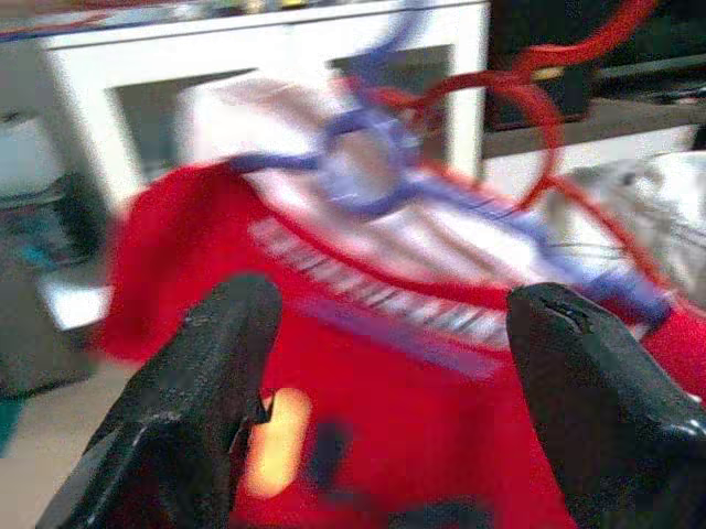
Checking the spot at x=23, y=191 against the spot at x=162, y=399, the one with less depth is the spot at x=162, y=399.
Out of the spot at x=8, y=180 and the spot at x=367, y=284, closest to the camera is the spot at x=367, y=284.
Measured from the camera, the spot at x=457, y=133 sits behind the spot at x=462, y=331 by 67.3 centimetres.
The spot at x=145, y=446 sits 5.7 centimetres from the camera.
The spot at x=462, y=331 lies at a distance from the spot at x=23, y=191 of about 103.4 centimetres.
